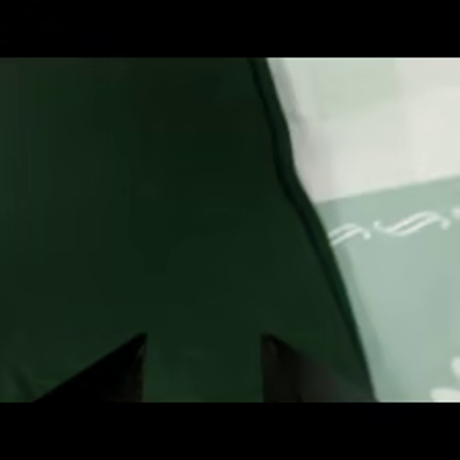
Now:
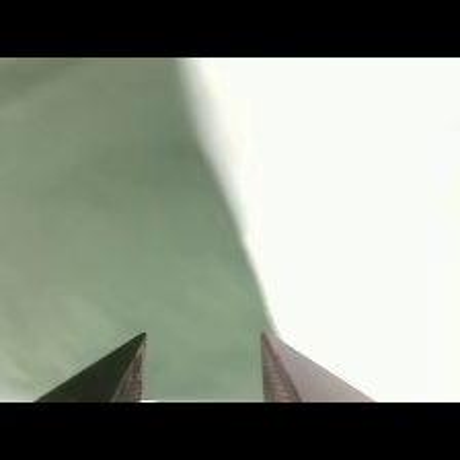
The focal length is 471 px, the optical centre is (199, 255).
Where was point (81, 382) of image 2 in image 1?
on the gripper
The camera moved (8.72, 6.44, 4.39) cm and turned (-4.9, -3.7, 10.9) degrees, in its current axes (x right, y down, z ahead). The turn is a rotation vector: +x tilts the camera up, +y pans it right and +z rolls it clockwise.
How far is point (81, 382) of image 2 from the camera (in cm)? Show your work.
Same point in image 1: it moves with the camera, so can't triangulate
Depth by eye ≈ 14.2 cm
